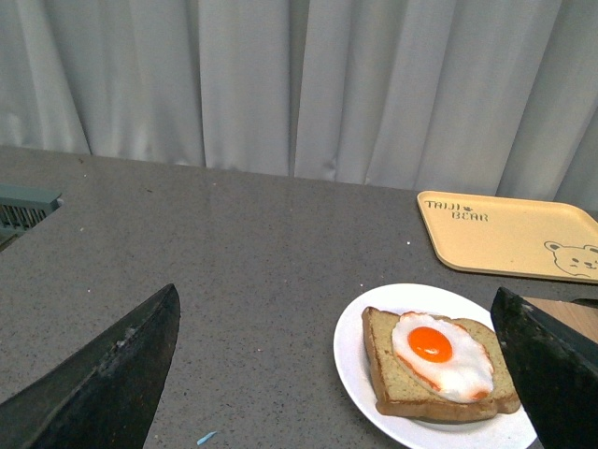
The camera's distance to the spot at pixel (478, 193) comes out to 71.4 cm.
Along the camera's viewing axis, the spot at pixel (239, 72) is 65.0 cm out.
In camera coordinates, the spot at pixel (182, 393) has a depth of 34.6 cm.
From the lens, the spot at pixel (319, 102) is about 65.3 cm away.
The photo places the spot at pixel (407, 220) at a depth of 64.4 cm.
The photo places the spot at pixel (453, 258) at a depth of 55.0 cm.
